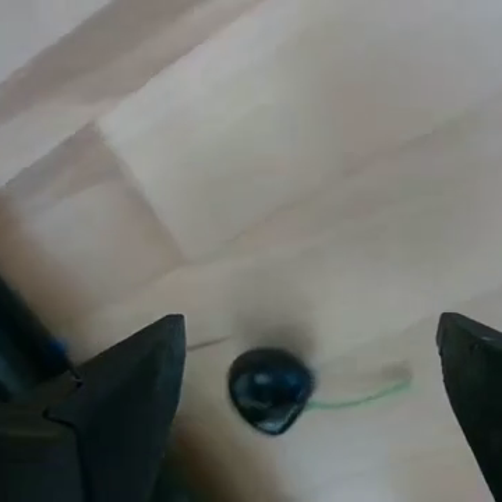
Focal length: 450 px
### How far in front of the end effector tip, along its axis, is the thin green stem at <360, 400>?
Roughly 2.4 cm

### Please tell me how far I should go up or down in the tool frame to center on the thin green stem at <360, 400>.
Down: 3.9 cm

### In which direction and by how much should the end effector translate sideways to align with the thin green stem at <360, 400>?
Right: 2.3 cm

